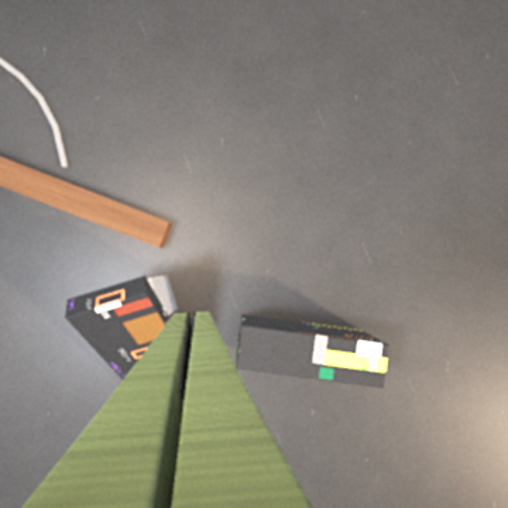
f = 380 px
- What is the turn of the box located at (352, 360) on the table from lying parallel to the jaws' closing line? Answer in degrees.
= 11
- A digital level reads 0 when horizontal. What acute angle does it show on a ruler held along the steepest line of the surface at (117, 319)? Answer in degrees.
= 46
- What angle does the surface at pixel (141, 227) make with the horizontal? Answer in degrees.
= 0
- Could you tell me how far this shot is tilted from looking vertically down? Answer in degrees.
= 3
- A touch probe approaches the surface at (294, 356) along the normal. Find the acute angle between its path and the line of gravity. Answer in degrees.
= 0
